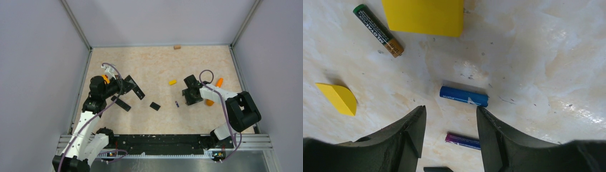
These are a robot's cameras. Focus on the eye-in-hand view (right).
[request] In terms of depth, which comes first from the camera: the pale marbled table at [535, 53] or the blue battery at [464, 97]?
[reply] pale marbled table
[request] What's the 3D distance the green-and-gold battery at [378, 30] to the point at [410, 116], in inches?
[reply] 2.7
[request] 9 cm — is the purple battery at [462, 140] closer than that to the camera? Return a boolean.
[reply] False
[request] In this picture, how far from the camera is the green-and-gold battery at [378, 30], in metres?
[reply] 0.114
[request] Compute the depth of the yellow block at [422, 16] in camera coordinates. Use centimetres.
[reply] 9.3
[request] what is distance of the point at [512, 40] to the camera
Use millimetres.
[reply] 100
